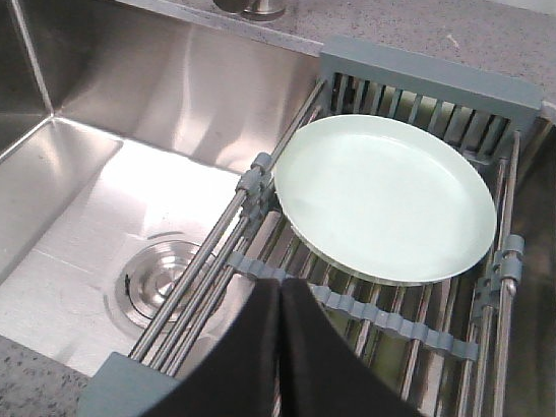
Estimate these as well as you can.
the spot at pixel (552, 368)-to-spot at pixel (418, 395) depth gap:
52 millimeters.
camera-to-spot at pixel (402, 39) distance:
476 millimeters.
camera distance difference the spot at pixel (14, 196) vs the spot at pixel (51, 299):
79 millimeters.
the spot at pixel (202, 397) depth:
70 millimeters.
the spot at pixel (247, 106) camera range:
537 millimeters.
